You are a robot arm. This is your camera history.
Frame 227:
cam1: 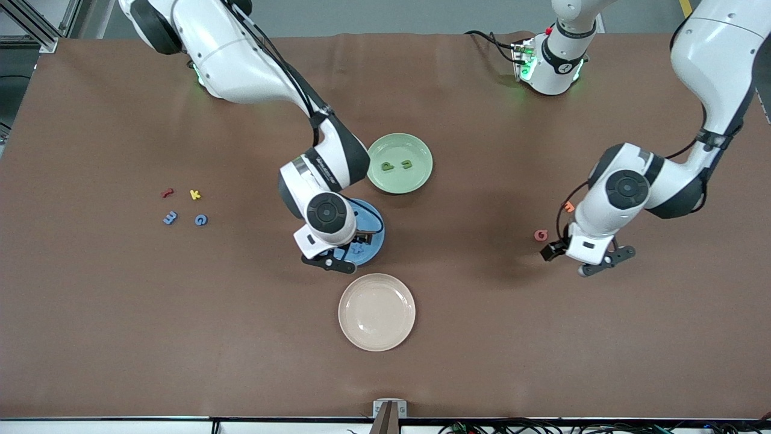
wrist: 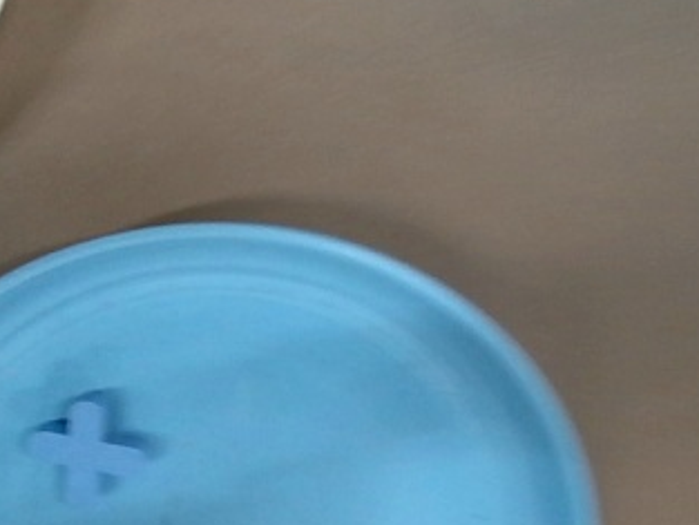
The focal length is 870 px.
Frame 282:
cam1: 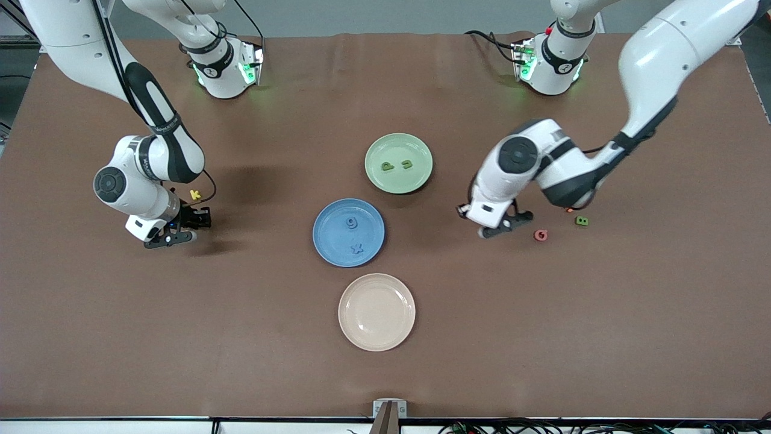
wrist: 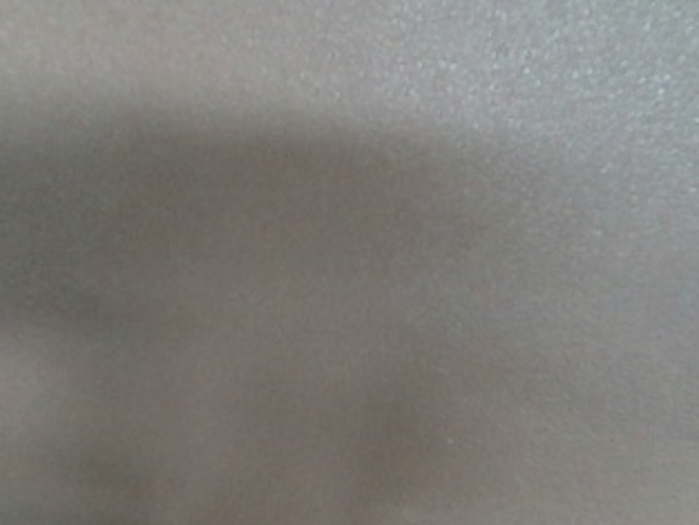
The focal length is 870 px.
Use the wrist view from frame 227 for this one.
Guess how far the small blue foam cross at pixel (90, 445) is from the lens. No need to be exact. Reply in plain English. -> The estimated depth of the small blue foam cross at pixel (90, 445) from the camera is 9 inches.
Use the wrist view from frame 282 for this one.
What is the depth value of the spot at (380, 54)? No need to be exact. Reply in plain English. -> In camera coordinates, the spot at (380, 54) has a depth of 5 inches.
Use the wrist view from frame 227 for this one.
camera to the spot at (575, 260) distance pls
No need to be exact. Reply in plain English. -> The distance from the camera to the spot at (575, 260) is 9 inches.
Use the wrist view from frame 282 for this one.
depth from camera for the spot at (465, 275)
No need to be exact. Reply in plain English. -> From where the picture was taken, the spot at (465, 275) is about 5 inches away.
